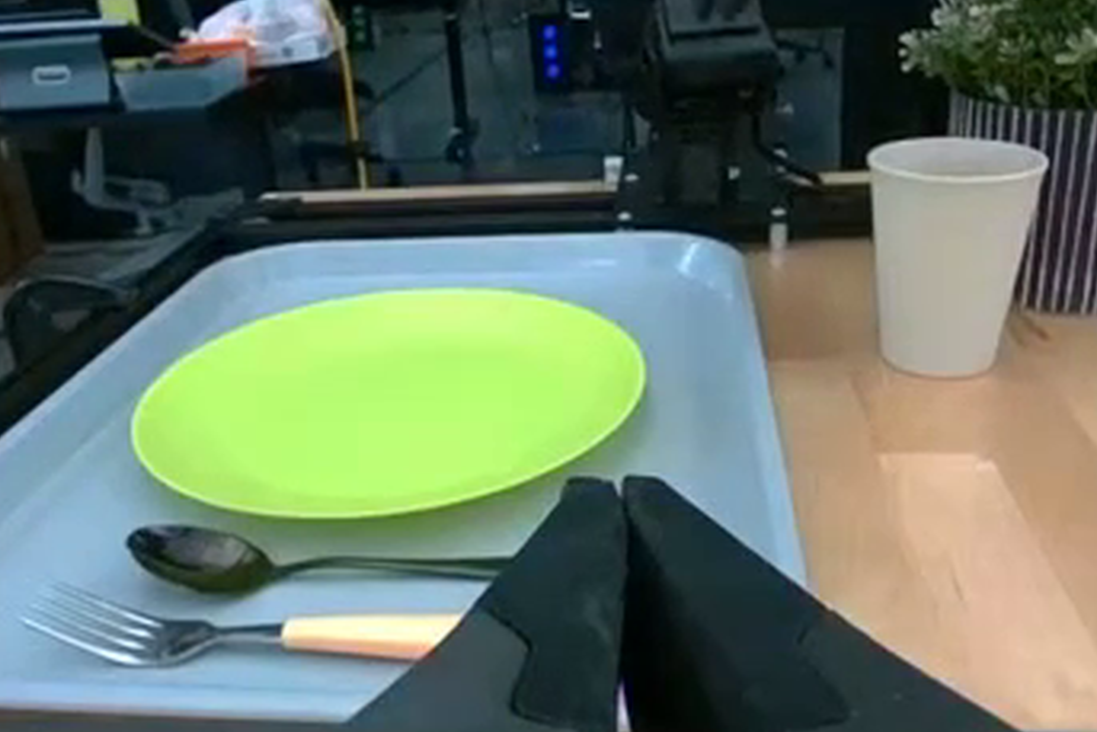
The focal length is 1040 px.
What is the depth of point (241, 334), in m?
0.576
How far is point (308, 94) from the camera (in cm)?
238.4
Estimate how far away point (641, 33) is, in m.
0.704
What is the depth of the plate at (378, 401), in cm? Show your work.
True span ≈ 24.1 cm
Edges: (136, 445), (641, 361)
Span in pixels = sqrt((641 - 136)^2 + (445 - 361)^2) = 512 px
Distance from the camera = focal length * true span / span in pixels = 1040 * 24.1 / 512 = 49.0 cm
